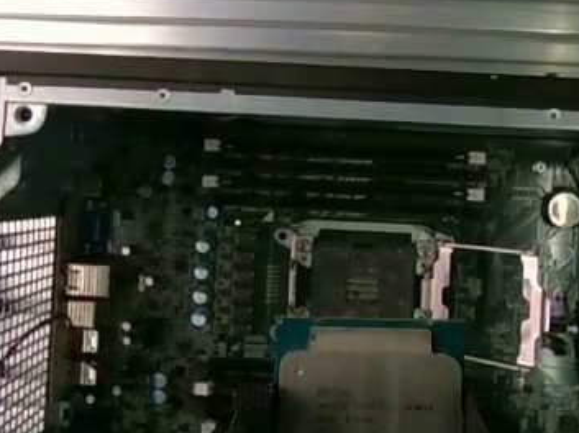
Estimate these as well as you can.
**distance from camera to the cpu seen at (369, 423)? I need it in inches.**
6.0

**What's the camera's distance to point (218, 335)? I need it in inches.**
15.1

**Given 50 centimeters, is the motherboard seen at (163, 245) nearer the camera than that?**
yes

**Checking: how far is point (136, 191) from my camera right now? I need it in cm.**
38.3

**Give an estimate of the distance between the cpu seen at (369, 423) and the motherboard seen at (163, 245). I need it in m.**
0.249

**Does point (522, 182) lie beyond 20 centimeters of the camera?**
yes

